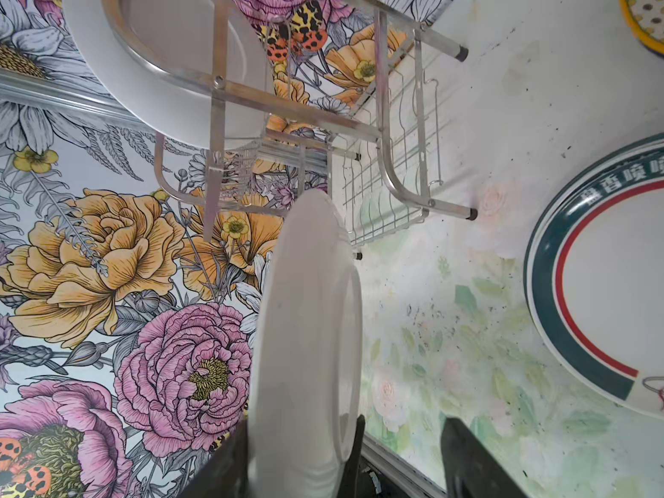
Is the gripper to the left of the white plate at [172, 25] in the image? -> nope
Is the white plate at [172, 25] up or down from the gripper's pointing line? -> up
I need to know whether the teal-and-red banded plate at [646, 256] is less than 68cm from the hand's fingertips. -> yep
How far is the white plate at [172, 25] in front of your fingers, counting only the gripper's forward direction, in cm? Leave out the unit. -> 26.3
